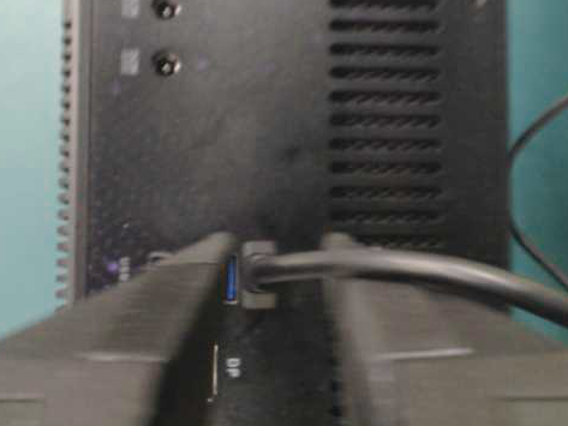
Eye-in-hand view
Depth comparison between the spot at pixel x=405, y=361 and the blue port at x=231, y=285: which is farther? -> the blue port at x=231, y=285
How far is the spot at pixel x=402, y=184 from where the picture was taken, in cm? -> 20.4 cm
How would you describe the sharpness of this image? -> Somewhat blurry overall
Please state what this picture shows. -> A gripper's two fingers are positioned around a grey cable's connector at a blue port on a black panel with ventilation slots.
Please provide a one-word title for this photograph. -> Connection
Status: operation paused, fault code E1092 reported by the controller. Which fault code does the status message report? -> E1092
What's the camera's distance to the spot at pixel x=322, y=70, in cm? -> 20.3 cm
